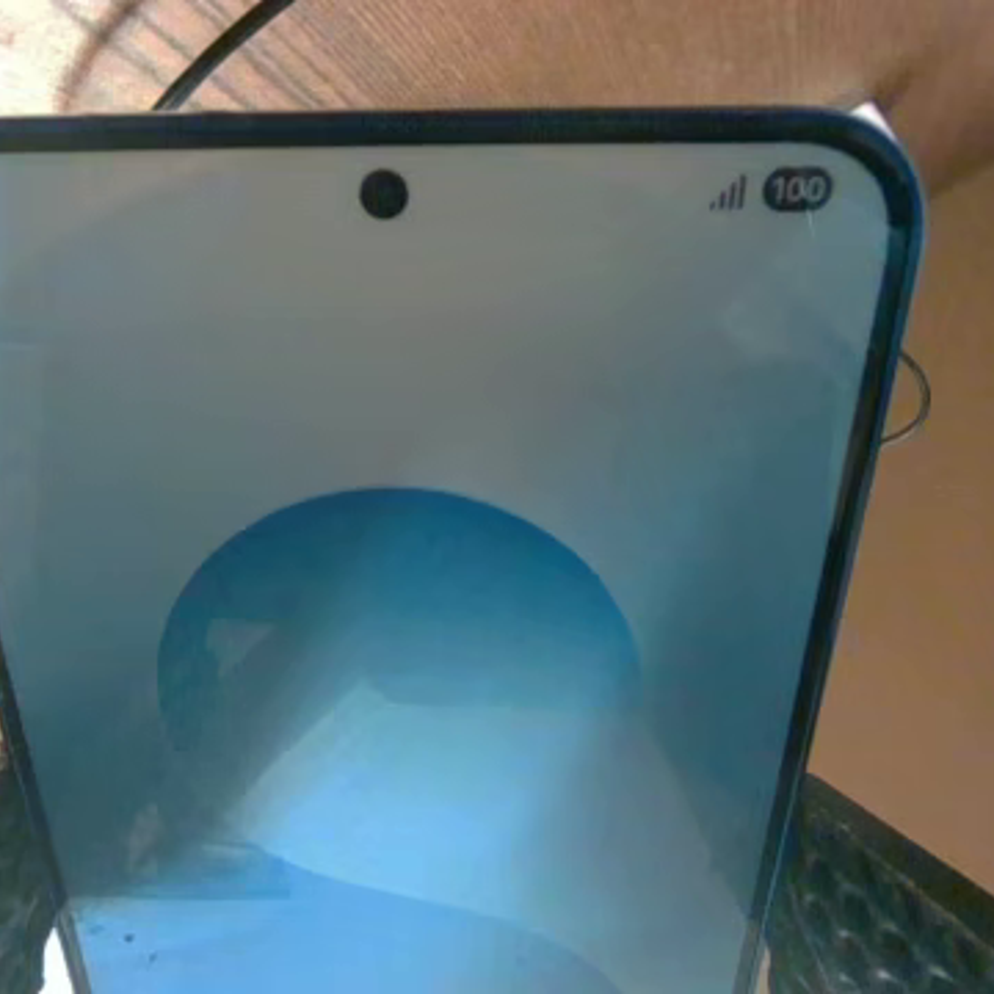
how far is the hand from the phone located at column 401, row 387 at the finger tips
No need to be exact. 50 millimetres
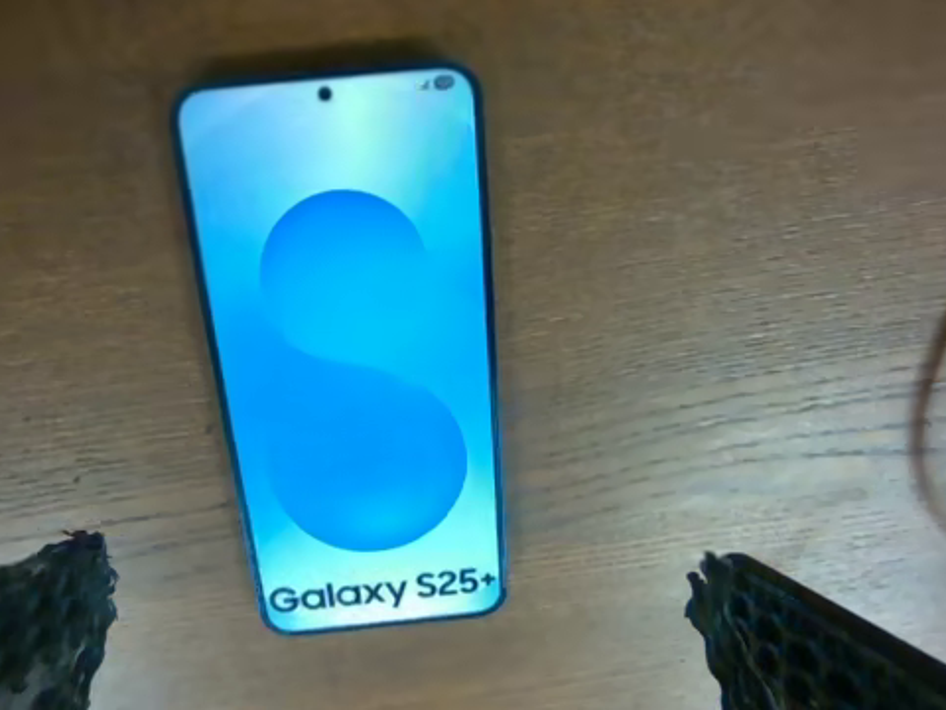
how far is the hand from the phone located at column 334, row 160 at the finger tips
No need to be exact. 106 millimetres
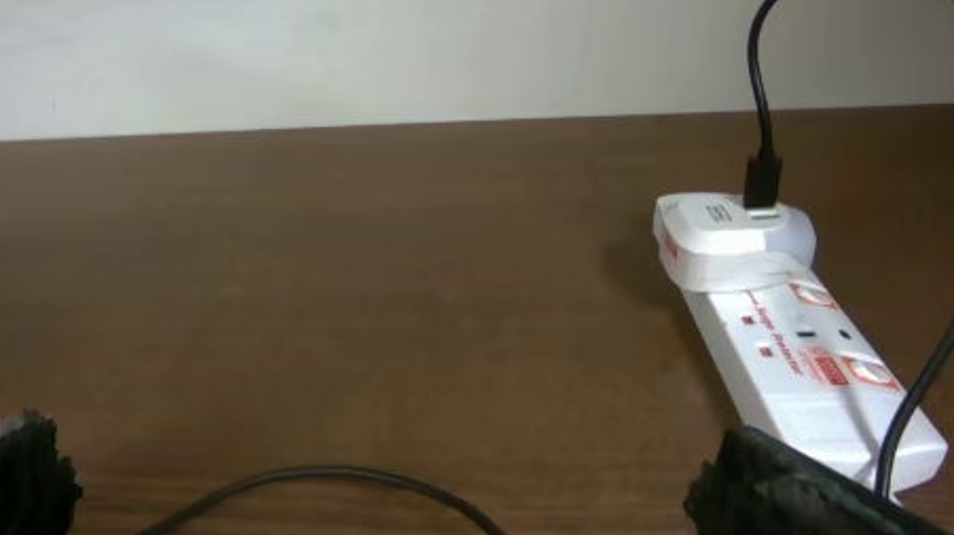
how far is the hand from the white adapter located at column 815, row 392 at the finger tips
No need to be exact. 269 millimetres
